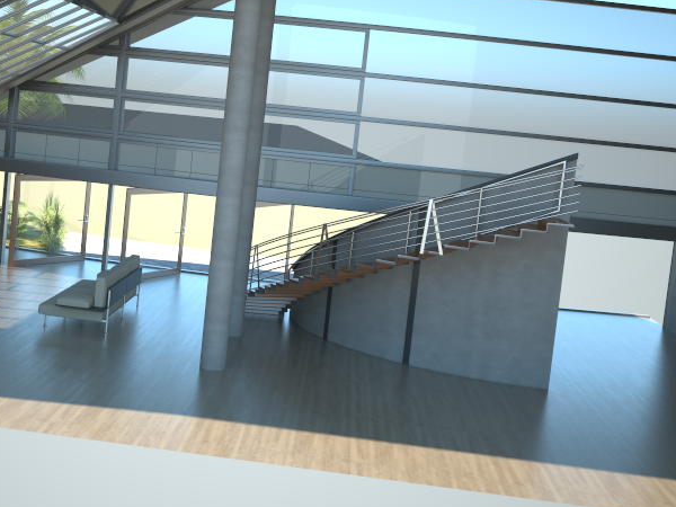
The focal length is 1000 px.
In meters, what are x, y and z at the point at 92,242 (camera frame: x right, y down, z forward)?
(-6.26, -0.26, 25.17)

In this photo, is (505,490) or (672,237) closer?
(505,490)

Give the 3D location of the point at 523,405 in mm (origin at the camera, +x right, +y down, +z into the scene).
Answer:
(2624, 2149, 14748)

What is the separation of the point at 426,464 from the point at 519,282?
480 centimetres

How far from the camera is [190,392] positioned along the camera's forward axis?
13.3 meters

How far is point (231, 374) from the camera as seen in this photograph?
14.4m

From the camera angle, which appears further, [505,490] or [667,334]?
[667,334]

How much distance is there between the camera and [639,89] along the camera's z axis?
21144mm

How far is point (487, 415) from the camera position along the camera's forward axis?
14.0 metres

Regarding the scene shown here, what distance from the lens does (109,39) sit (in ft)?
66.3

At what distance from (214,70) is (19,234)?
215 inches

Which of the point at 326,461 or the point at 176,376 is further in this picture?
the point at 176,376

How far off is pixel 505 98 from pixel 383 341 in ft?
22.2

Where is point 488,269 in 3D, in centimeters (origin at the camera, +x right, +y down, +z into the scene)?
(230, 24, 1570)

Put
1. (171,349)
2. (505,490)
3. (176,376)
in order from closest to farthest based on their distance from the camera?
(505,490)
(176,376)
(171,349)

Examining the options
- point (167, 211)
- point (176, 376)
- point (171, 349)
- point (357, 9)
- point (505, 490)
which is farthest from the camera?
point (167, 211)

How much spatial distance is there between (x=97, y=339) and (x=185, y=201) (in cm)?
711

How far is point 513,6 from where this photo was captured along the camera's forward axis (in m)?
20.5

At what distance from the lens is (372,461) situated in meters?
11.5

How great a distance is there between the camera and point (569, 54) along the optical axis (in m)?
20.8

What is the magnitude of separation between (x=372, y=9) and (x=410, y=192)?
3798 millimetres

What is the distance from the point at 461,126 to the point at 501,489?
1074 cm

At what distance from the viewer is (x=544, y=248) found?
15.5 m
